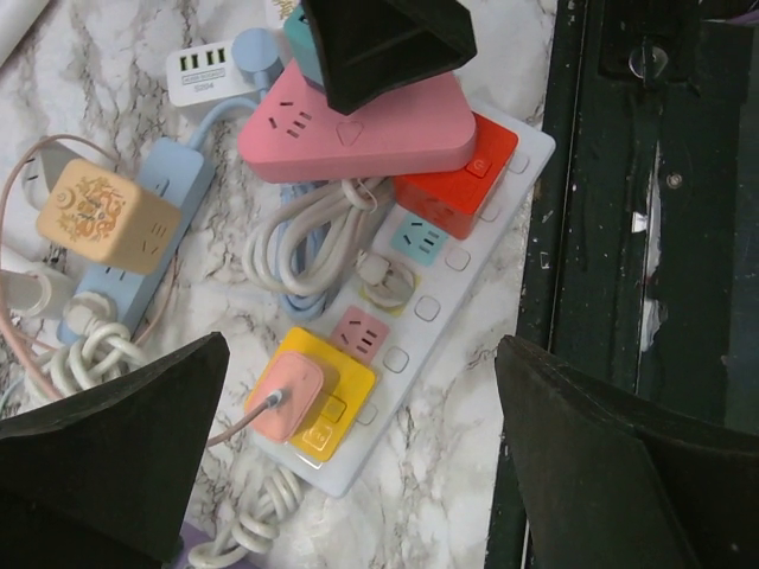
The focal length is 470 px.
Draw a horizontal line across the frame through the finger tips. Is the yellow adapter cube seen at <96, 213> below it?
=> No
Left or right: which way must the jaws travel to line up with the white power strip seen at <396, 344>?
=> Right
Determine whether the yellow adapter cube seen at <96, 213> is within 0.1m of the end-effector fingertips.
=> No
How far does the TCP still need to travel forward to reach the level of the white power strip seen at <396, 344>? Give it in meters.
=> 0.097m
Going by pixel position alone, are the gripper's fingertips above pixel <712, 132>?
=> No
